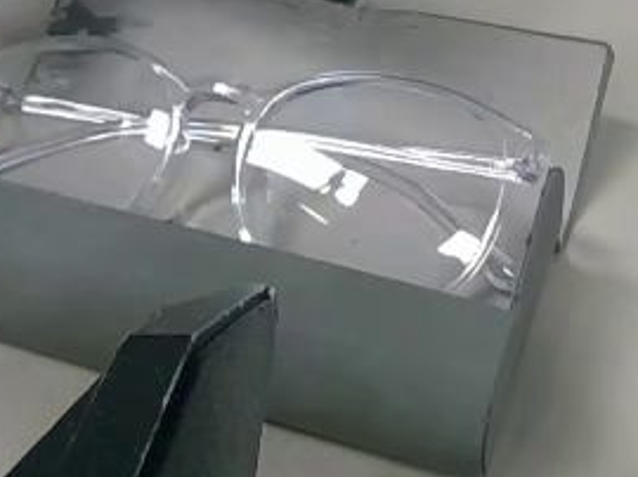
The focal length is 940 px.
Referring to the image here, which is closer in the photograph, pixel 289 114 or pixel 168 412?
pixel 168 412

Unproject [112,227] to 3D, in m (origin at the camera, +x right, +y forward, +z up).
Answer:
(-0.036, 0.167, 0.002)

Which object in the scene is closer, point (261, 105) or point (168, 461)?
point (168, 461)

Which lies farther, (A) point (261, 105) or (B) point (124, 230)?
(A) point (261, 105)

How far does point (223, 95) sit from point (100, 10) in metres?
0.046

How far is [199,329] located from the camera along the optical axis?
0.282ft

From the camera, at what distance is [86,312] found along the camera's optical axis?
0.164 metres

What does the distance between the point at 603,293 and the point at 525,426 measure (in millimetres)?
39

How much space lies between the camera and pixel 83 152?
0.210m

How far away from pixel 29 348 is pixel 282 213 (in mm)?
55

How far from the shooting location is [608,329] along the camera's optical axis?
0.571 feet

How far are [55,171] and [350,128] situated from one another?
6.5 centimetres

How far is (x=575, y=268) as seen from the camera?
0.188m

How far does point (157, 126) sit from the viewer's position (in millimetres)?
212

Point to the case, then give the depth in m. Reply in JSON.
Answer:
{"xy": [133, 272], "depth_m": 0.162}

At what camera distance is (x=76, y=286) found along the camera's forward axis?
164 millimetres

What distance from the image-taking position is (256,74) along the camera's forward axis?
22.1 cm

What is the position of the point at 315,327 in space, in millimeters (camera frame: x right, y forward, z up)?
(0, 150, -14)
